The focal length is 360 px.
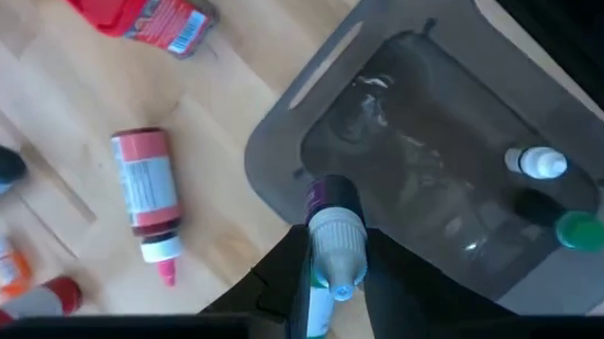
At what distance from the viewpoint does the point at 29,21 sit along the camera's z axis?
286 millimetres

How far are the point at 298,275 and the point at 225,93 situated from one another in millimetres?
212

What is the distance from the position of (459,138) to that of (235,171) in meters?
0.159

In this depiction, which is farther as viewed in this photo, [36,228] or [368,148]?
[36,228]

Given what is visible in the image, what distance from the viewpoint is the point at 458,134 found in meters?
0.235

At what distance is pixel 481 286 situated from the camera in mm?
242

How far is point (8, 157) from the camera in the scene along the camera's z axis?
29.0 cm

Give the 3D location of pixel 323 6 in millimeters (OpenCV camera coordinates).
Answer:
(14, -110, 242)

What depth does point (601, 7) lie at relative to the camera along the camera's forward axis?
0.709ft

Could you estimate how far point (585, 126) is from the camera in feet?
0.724

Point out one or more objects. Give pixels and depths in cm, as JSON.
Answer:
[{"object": "tray", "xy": [465, 110], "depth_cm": 23.2}, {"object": "small bottle", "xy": [332, 248], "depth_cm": 9.6}, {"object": "white-capped bottle", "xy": [535, 162], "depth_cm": 19.1}]

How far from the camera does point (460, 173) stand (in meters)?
0.237

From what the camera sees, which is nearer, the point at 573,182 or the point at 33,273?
the point at 573,182

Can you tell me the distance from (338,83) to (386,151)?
5.7 cm

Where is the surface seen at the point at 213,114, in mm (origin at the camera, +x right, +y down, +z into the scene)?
(-66, -41, 266)

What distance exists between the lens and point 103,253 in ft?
0.977

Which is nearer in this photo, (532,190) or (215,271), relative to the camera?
(532,190)

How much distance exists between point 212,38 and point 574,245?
0.837 feet
